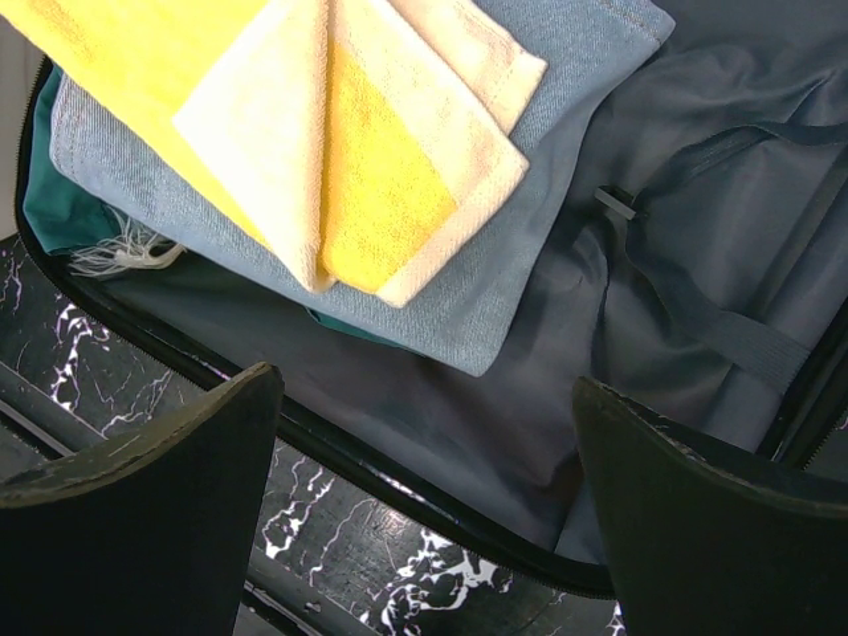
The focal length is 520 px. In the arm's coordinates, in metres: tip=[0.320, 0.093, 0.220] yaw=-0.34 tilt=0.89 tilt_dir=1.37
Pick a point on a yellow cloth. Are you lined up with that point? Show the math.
Yellow cloth: pixel (342, 126)
Going straight down, the gripper lands at: (470, 360)
Gap right in the picture: about -0.048 m
Gap up in the picture: about 0.107 m
Picture right, in the arm's axes = (cos(yaw), sin(yaw)) = (cos(-0.34), sin(-0.34)) = (0.943, -0.333)
Picture up, in the arm's axes = (-sin(yaw), cos(yaw)) = (0.333, 0.943)
Move = gap right * picture right + gap up * picture up = -0.048 * (0.943, -0.333) + 0.107 * (0.333, 0.943) = (-0.010, 0.117) m
New position = tip + move = (0.320, 0.093) + (-0.010, 0.117) = (0.310, 0.210) m
Distance to move = sqrt((-0.010)^2 + 0.117^2) = 0.117 m
Lined up (within 0.02 m)? 0.117 >= 0.02, so no
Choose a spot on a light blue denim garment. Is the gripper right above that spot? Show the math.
Light blue denim garment: pixel (592, 43)
Going straight down, the gripper lands at: (470, 360)
Gap right in the picture: about 0.062 m
Gap up in the picture: about 0.150 m
Picture right, in the arm's axes = (cos(yaw), sin(yaw)) = (cos(-0.34), sin(-0.34)) = (0.943, -0.333)
Picture up, in the arm's axes = (-sin(yaw), cos(yaw)) = (0.333, 0.943)
Move = gap right * picture right + gap up * picture up = 0.062 * (0.943, -0.333) + 0.150 * (0.333, 0.943) = (0.108, 0.121) m
New position = tip + move = (0.320, 0.093) + (0.108, 0.121) = (0.428, 0.214) m
Distance to move = sqrt(0.108^2 + 0.121^2) = 0.162 m
Lined up (within 0.02 m)? 0.162 >= 0.02, so no
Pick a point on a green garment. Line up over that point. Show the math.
Green garment: pixel (69, 219)
Going straight down, the gripper lands at: (470, 360)
Gap right in the picture: about -0.218 m
Gap up in the picture: about 0.080 m
Picture right, in the arm's axes = (cos(yaw), sin(yaw)) = (cos(-0.34), sin(-0.34)) = (0.943, -0.333)
Picture up, in the arm's axes = (-sin(yaw), cos(yaw)) = (0.333, 0.943)
Move = gap right * picture right + gap up * picture up = -0.218 * (0.943, -0.333) + 0.080 * (0.333, 0.943) = (-0.179, 0.148) m
New position = tip + move = (0.320, 0.093) + (-0.179, 0.148) = (0.141, 0.241) m
Distance to move = sqrt((-0.179)^2 + 0.148^2) = 0.232 m
Already lined up (within 0.02 m)? 0.232 >= 0.02, so no
